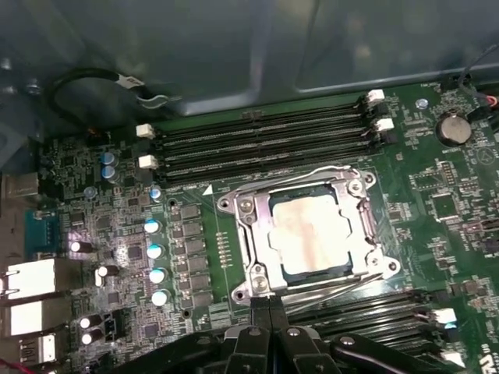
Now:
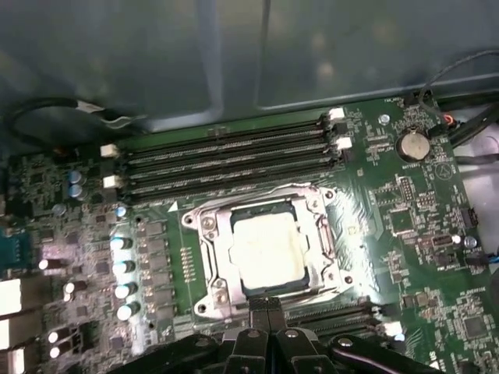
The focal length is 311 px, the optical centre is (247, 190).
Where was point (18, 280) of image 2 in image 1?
[52, 260]
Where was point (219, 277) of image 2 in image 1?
[258, 263]
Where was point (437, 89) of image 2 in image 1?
[474, 75]
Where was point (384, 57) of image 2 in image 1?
[430, 32]
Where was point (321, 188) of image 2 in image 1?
[361, 171]
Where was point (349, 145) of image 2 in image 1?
[391, 126]
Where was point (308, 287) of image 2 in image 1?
[351, 273]
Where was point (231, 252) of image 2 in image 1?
[271, 236]
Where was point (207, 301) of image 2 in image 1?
[245, 287]
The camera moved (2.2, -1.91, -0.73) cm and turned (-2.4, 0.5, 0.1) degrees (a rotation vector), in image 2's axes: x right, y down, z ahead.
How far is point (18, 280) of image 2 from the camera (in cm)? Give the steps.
In image 1: (52, 260)
Lens distortion: small
Without the rotation = (52, 260) rotated by (2.4, -0.5, -0.1) degrees = (50, 247)
Disparity in y = 247 − 280 = -33 px
Pixels from centre = 247 − 190 = 57 px
Depth = (focal length × move down − pixels from centre × move ahead) / disparity = (311 × (-1.91) − 57 × (-0.73)) / (-33) = (-594.01 − (-41.61)) / (-33) = -552.4 / (-33) = 16.7 cm
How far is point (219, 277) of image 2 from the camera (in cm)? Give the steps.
In image 1: (258, 263)
Lens distortion: small
Without the rotation = (258, 263) rotated by (2.4, -0.5, -0.1) degrees = (255, 249)
Disparity in x = 255 − 219 = 36 px
Pixels from centre = 255 − 247 = 8 px
Depth = (focal length × move right − pixels from centre × move ahead) / disparity = (311 × 2.2 − 8 × (-0.73)) / 36 = (684.2 − (-5.84)) / 36 = 690.04 / 36 = 19.2 cm
